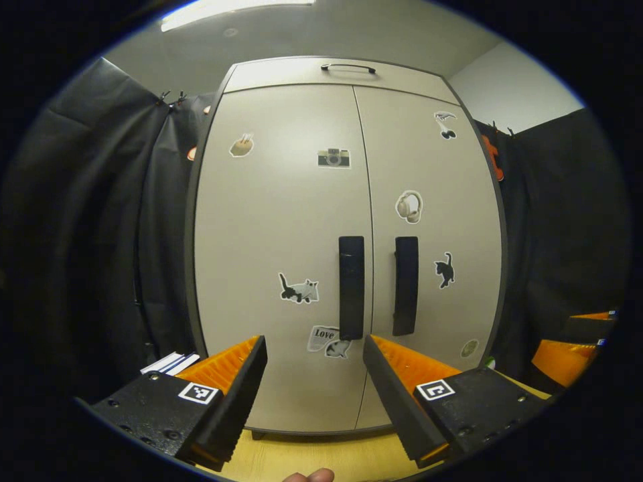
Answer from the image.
Tell me the depth offset from pixel (311, 381) to pixel (163, 309). In m, please.
~0.322 m
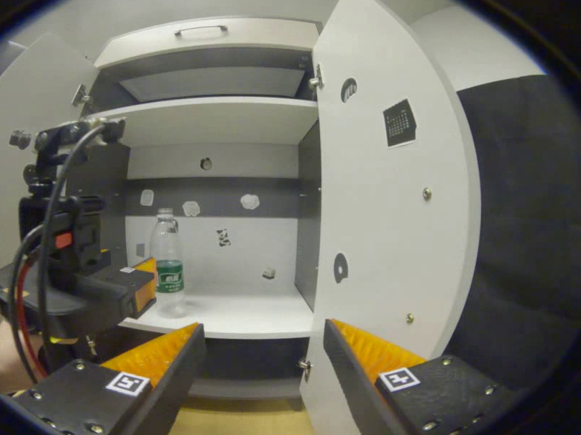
Tell me the depth offset from pixel (372, 69) to pixel (108, 99). In m, please.
~0.165 m
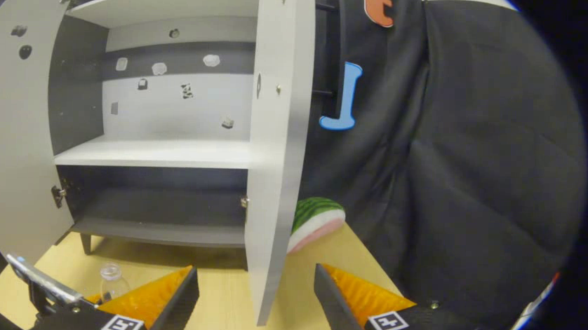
Tell me the depth offset from pixel (214, 289) to pixel (363, 67). In m, please.
~0.305 m
